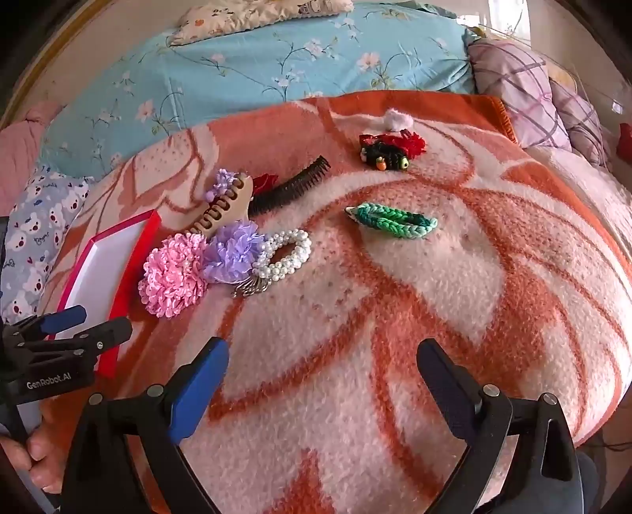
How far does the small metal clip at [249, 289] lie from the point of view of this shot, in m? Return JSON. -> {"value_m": 0.21}
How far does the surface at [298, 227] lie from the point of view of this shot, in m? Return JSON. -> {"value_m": 0.27}
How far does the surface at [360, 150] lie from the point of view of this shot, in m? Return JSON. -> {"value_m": 0.35}
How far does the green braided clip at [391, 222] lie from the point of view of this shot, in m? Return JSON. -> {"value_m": 0.23}
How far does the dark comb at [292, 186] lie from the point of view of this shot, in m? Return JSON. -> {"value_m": 0.31}
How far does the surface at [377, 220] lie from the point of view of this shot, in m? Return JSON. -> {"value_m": 0.23}
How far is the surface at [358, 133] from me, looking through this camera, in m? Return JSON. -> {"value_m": 0.39}
